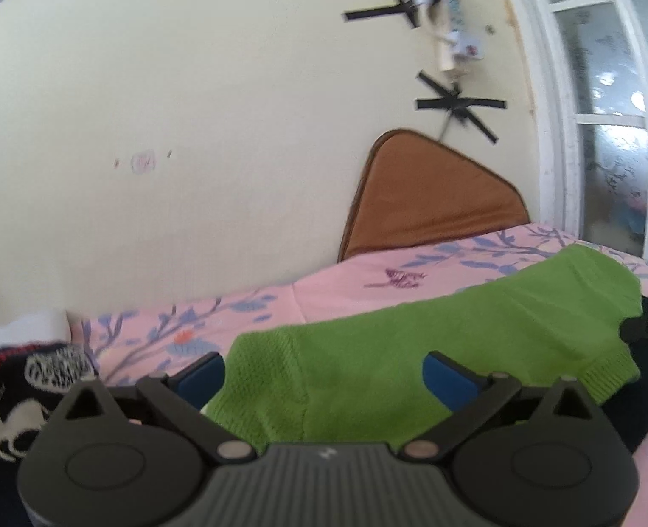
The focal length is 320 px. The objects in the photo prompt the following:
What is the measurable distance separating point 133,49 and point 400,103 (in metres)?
0.413

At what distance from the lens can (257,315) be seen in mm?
367

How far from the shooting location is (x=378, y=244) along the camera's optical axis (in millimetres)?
474

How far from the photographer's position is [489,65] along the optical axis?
0.475m

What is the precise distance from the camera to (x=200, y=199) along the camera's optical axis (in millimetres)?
397

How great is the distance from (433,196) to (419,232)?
0.063 metres

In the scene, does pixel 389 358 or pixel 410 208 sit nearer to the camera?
pixel 389 358

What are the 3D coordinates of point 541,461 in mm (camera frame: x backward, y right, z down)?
(-45, 46, 41)

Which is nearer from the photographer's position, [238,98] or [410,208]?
[238,98]

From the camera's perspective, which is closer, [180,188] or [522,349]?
[522,349]

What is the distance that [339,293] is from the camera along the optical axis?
376 mm

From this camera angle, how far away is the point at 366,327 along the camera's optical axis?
0.215 m

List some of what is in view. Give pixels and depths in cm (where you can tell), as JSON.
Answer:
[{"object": "pink flowered bed sheet", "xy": [340, 291], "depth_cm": 38.2}, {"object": "dark patterned garment", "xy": [27, 393]}, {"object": "green knitted garment", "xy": [425, 342], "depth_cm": 19.4}]

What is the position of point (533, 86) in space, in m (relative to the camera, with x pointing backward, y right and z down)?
(-0.503, 0.460, -0.400)

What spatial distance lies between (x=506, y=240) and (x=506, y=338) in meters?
0.366

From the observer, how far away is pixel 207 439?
0.061 m

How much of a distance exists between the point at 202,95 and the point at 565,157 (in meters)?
0.717

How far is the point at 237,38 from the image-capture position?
1.144 feet
